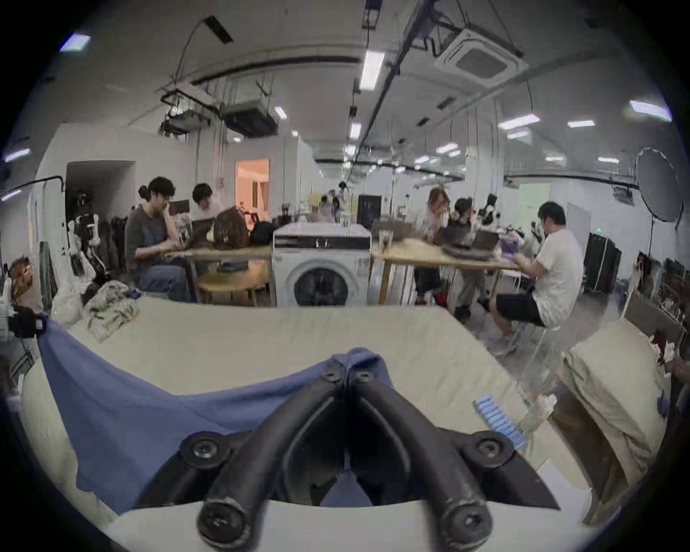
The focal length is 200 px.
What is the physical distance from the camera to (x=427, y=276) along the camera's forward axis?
187.1 centimetres

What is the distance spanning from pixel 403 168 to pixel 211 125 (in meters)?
6.793

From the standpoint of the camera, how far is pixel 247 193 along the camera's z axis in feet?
18.155

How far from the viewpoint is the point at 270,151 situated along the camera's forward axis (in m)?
5.037

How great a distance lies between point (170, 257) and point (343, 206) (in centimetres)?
532.8

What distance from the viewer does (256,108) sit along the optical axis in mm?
3401

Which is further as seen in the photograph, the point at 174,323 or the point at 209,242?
the point at 209,242

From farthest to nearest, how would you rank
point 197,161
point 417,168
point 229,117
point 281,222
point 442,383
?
point 417,168
point 197,161
point 229,117
point 281,222
point 442,383

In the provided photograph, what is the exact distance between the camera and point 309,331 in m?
0.727

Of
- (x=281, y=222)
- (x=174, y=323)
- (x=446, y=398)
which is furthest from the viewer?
(x=281, y=222)

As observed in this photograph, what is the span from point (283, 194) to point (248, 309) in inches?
215.65

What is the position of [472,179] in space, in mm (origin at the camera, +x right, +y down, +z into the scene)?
(3821, -2907, 4908)

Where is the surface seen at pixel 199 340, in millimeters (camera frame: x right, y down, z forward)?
(-530, 233, 600)

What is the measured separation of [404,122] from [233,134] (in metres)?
6.196

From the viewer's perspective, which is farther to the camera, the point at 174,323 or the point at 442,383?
the point at 174,323

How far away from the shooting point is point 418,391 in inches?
18.69

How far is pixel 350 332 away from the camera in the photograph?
732 mm

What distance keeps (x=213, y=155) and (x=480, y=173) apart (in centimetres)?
767.4

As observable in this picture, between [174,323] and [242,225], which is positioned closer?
[174,323]

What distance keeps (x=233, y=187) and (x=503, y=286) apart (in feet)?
23.462

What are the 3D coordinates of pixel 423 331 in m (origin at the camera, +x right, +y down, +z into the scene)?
(0.313, 0.218, 0.752)

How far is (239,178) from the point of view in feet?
17.550

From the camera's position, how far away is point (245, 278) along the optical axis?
1575 mm
